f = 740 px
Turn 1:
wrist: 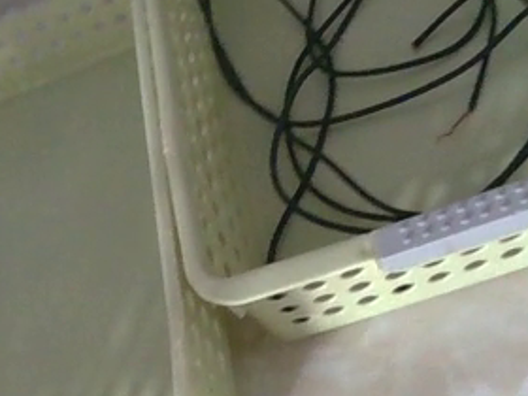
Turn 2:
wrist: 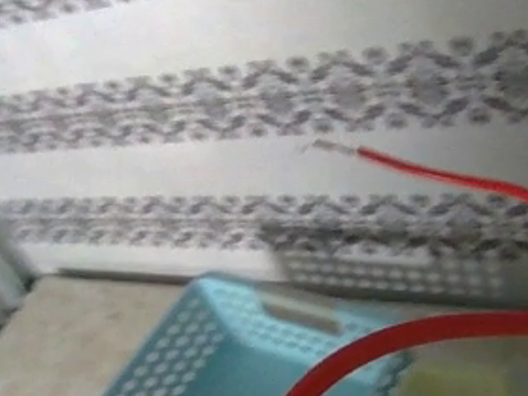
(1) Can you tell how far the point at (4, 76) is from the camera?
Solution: 27.0 inches.
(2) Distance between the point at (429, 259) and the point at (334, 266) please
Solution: 3.7 inches.
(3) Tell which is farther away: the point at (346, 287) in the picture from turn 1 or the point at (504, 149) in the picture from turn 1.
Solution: The point at (504, 149) in the picture from turn 1.
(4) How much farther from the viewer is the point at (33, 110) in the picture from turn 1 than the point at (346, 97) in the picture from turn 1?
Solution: 2.9 inches.
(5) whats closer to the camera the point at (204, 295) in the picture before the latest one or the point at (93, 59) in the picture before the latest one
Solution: The point at (204, 295) in the picture before the latest one.
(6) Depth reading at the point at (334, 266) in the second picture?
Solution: 26.9 inches.
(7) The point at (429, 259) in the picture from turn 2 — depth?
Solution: 24.6 inches.
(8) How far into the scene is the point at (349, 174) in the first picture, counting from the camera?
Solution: 14.0 inches.
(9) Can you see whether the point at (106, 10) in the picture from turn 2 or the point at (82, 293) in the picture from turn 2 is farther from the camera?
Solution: The point at (82, 293) in the picture from turn 2.
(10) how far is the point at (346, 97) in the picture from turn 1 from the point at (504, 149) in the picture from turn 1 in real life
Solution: 3.3 inches.
